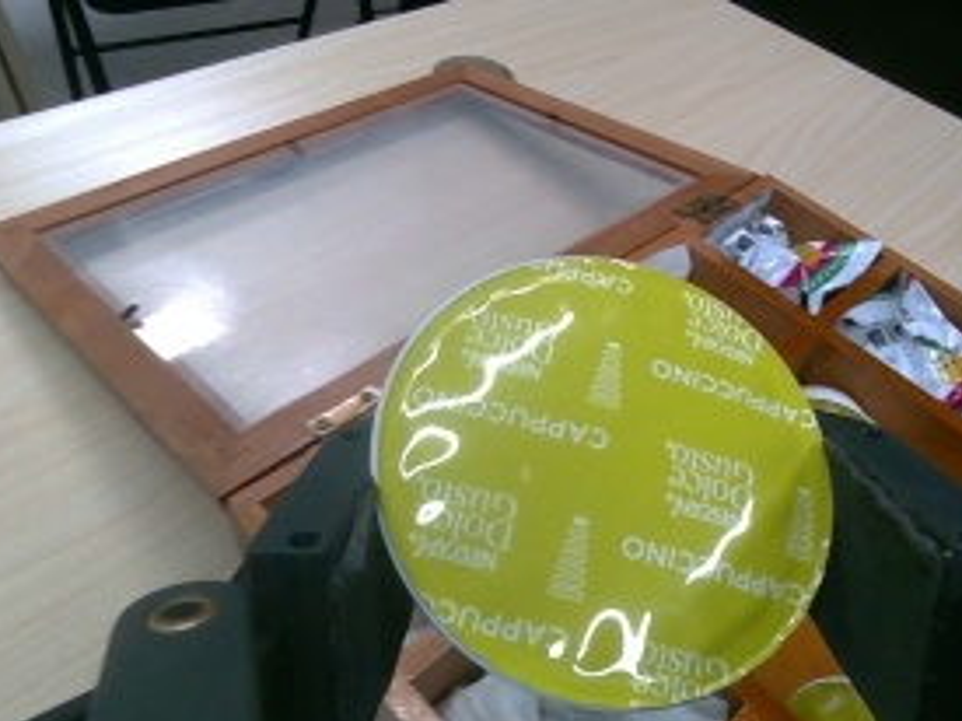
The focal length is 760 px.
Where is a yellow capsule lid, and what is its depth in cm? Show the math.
Pixel: (599, 474)
Edge pixels: (379, 481), (827, 481)
Size in pixels = 827 - 379 = 448 px
Actual size ≈ 5.4 cm
Distance = focal length × actual size / size in pixels = 760 × 5.4 / 448 = 9.2 cm
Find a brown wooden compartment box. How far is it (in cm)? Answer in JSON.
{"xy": [246, 449], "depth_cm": 21.1}
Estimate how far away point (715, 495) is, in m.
0.090
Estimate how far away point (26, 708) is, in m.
0.205
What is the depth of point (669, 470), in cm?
9.0
